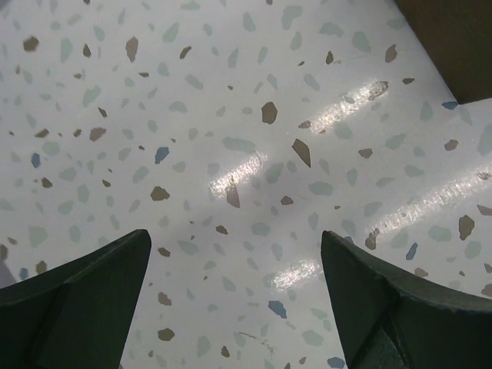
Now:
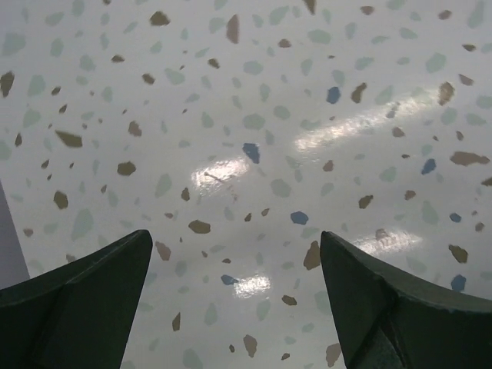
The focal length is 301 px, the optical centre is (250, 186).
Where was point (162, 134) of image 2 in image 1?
[190, 301]
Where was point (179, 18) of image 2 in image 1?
[178, 190]
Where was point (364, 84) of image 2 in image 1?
[376, 230]
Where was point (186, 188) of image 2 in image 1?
[224, 346]
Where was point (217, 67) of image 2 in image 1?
[226, 233]
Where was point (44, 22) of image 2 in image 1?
[58, 212]
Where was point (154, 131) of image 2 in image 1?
[182, 299]
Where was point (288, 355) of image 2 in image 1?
out of view
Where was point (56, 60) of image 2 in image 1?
[77, 245]
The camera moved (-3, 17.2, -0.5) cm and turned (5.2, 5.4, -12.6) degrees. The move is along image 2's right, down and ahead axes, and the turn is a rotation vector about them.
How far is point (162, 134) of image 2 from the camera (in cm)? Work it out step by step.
In image 1: (190, 301)
Lens distortion: small
Corrected for the turn = (190, 301) rotated by (-5.2, -5.4, 12.6) degrees = (128, 317)
Shift in y = 317 - 134 = 183 px
Pixels from centre = 317 - 186 = 131 px
Depth = (focal length * move down - pixels from centre * move ahead) / shift = (301 * 17.2 - 131 * (-0.5)) / 183 = (5177.2 - (-65.5)) / 183 = 5242.7 / 183 = 28.6 cm
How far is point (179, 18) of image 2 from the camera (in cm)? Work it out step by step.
In image 1: (178, 190)
Lens distortion: small
Corrected for the turn = (178, 190) rotated by (-5.2, -5.4, 12.6) degrees = (145, 198)
Shift in y = 198 - 18 = 180 px
Pixels from centre = 198 - 186 = 12 px
Depth = (focal length * move down - pixels from centre * move ahead) / shift = (301 * 17.2 - 12 * (-0.5)) / 180 = (5177.2 - (-6)) / 180 = 5183.2 / 180 = 28.8 cm
